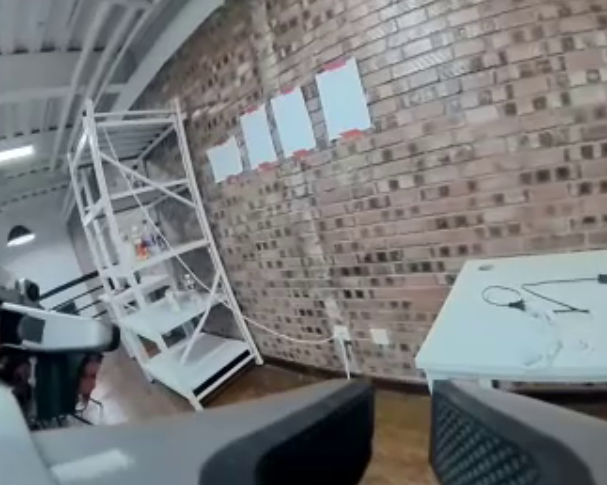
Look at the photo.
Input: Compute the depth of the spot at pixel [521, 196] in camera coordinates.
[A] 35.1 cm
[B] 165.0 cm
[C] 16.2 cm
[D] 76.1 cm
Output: D
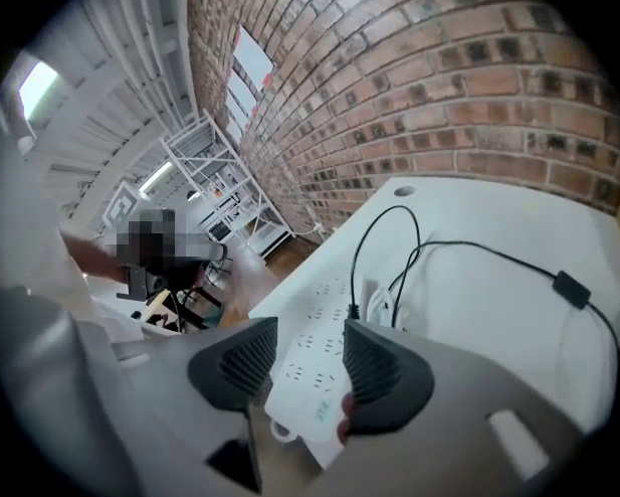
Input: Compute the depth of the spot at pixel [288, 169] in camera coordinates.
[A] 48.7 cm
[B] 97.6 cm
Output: B
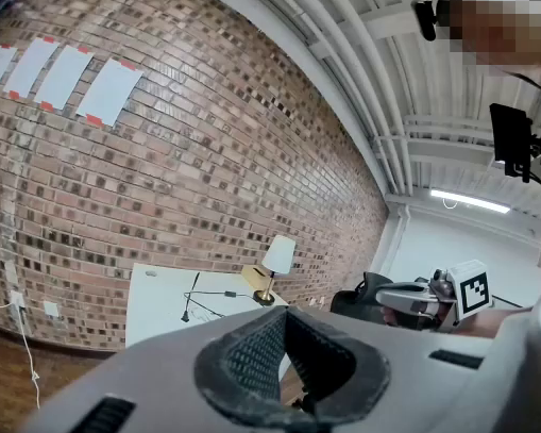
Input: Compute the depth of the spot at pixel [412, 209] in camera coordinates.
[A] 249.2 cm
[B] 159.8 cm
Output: A
